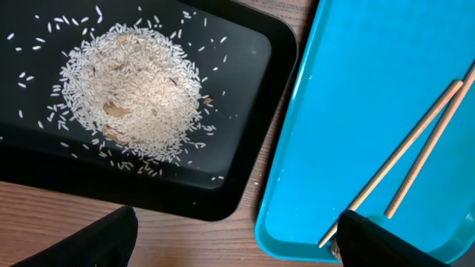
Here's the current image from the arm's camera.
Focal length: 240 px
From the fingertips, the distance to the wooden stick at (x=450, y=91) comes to 0.279 m.
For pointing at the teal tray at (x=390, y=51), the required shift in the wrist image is up.
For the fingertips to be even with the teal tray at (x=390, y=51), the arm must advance 0.171 m.
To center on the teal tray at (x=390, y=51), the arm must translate right.
